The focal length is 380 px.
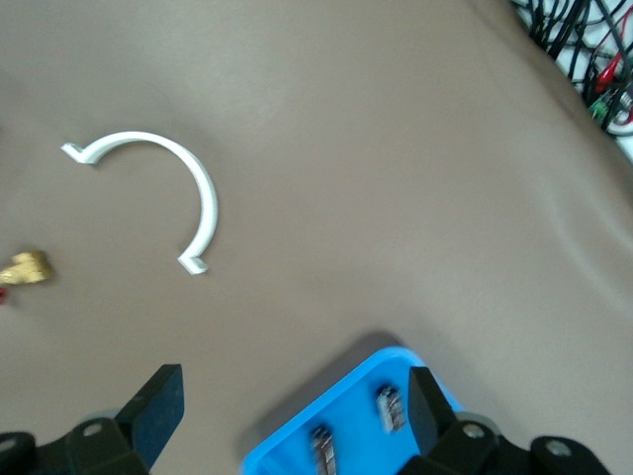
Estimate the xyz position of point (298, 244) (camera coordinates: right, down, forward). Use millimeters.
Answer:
(-25, 4, 455)

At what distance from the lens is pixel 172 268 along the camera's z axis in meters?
0.456

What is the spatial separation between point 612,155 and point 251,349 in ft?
1.619

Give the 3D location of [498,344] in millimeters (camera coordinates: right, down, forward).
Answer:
(225, 130, 479)

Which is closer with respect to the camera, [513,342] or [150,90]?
[150,90]

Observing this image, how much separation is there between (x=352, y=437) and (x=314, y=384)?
8.8 cm

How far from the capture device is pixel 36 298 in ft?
1.500

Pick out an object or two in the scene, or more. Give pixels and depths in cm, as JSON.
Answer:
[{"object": "brass valve", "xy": [25, 267], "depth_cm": 42.9}, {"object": "white curved clip", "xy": [206, 189], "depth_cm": 42.1}]

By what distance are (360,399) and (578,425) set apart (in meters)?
0.291

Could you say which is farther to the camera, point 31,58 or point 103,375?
point 103,375

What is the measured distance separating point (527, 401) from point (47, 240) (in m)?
0.626

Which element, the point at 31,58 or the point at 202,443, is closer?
the point at 31,58

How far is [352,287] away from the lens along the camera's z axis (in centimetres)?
46.4

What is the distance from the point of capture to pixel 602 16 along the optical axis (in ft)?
1.393

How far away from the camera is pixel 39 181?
43.8cm

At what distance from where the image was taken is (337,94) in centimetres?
43.0

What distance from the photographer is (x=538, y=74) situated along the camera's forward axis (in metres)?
0.435

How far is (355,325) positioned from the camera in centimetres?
47.1
